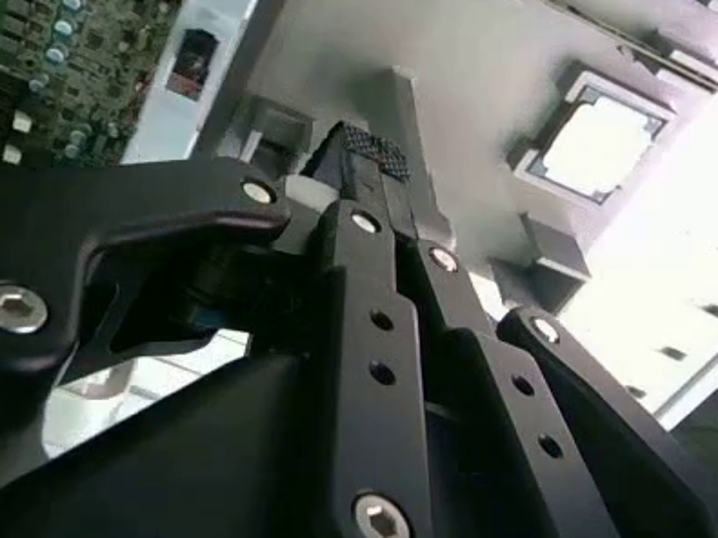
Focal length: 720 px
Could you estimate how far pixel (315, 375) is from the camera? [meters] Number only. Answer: 0.086
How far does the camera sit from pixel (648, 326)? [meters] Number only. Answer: 0.468
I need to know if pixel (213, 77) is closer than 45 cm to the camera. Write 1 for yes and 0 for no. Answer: 1
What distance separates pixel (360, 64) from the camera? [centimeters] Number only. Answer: 35.3
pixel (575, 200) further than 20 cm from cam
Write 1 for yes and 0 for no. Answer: 1
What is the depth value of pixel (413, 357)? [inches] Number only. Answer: 3.7
